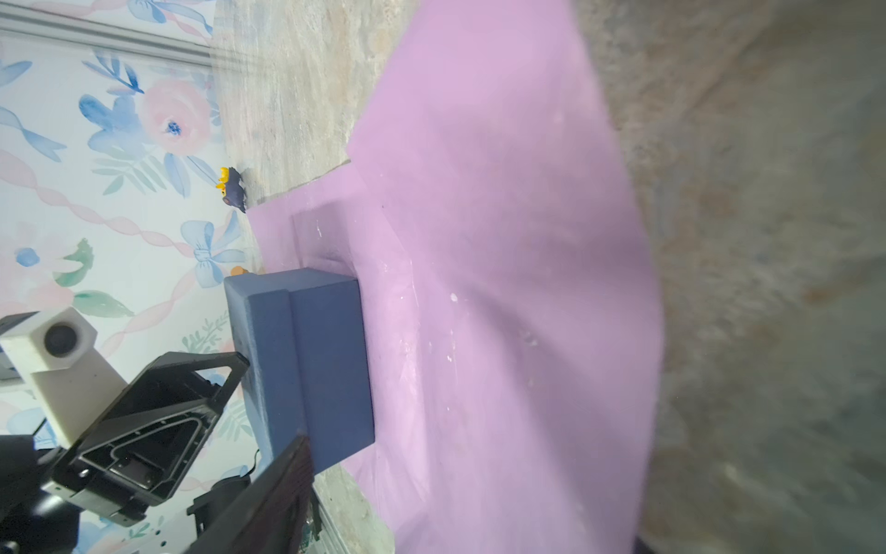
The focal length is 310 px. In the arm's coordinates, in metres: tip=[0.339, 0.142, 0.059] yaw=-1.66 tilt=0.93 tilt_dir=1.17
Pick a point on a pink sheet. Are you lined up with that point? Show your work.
Pink sheet: pixel (533, 374)
Spot straight below the gripper: (522, 395)
Error right in the picture ~ 0.004 m
Error up in the picture ~ 0.011 m
Picture right, in the arm's axes = (cos(yaw), sin(yaw)) = (cos(-1.66), sin(-1.66)) = (-0.089, -0.996)
Picture up, in the arm's axes = (-sin(yaw), cos(yaw)) = (0.996, -0.089)
Move = error right * picture right + error up * picture up = 0.004 * (-0.089, -0.996) + 0.011 * (0.996, -0.089) = (0.011, -0.005) m
New position = tip + move = (0.339, 0.142) + (0.011, -0.005) = (0.350, 0.137) m
Distance to move = sqrt(0.011**2 + (-0.005)**2) = 0.012 m
Lined up (within 0.02 m)? 0.012 < 0.02, so yes
